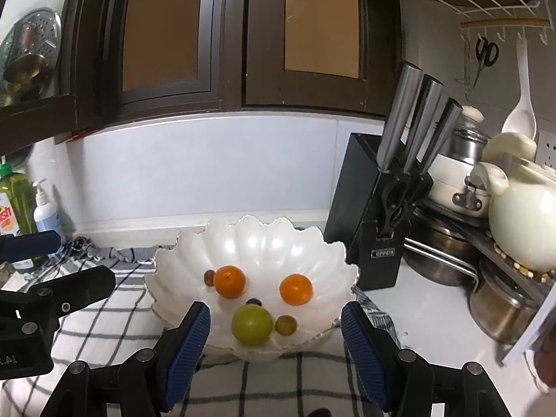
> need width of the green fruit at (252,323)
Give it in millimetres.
roughly 47 mm
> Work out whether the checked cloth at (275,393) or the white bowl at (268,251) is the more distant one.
the white bowl
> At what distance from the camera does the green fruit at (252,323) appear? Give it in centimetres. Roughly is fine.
roughly 26 cm
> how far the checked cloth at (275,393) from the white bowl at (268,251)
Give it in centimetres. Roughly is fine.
roughly 25 cm
